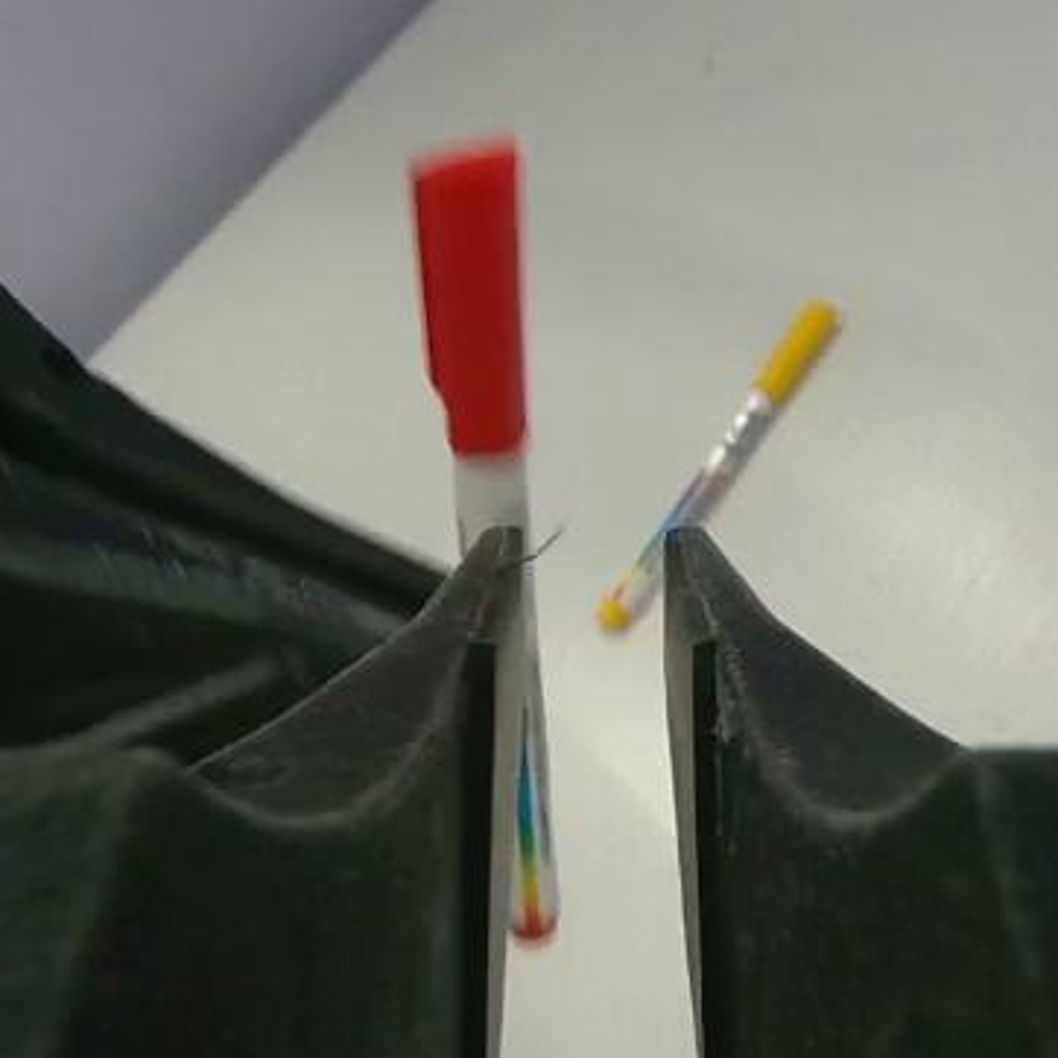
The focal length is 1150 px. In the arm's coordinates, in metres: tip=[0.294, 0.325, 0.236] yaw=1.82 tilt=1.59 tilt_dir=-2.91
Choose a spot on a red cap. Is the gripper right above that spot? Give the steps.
Red cap: pixel (463, 188)
Where the gripper would land: (957, 965)
Gap right in the image ~ 0.005 m, ignoring height (the point only appears left of the landing spot because of the viewpoint)
Gap up in the image ~ 0.023 m
Image right, in the arm's axes = (cos(yaw), sin(yaw)) = (cos(1.82), sin(1.82)) = (-0.247, 0.969)
Image up, in the arm's axes = (-sin(yaw), cos(yaw)) = (-0.969, -0.247)
Move = gap right * image right + gap up * image up = 0.005 * (-0.247, 0.969) + 0.023 * (-0.969, -0.247) = (-0.024, -0.001) m
Target = tip + move = (0.294, 0.325) + (-0.024, -0.001) = (0.270, 0.324) m
Length of the move = sqrt((-0.024)**2 + (-0.001)**2) = 0.024 m
Lined up (within 0.02 m)? 0.024 >= 0.02, so no
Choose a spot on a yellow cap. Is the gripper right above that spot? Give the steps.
Yellow cap: pixel (808, 334)
Where the gripper would land: (957, 965)
Gap right in the image ~ -0.007 m
Gap up in the image ~ 0.212 m
Image right, in the arm's axes = (cos(yaw), sin(yaw)) = (cos(1.82), sin(1.82)) = (-0.247, 0.969)
Image up, in the arm's axes = (-sin(yaw), cos(yaw)) = (-0.969, -0.247)
Move = gap right * image right + gap up * image up = -0.007 * (-0.247, 0.969) + 0.212 * (-0.969, -0.247) = (-0.204, -0.059) m
Target = tip + move = (0.294, 0.325) + (-0.204, -0.059) = (0.090, 0.266) m
Length of the move = sqrt((-0.204)**2 + (-0.059)**2) = 0.212 m
Lined up (within 0.02 m)? 0.212 >= 0.02, so no
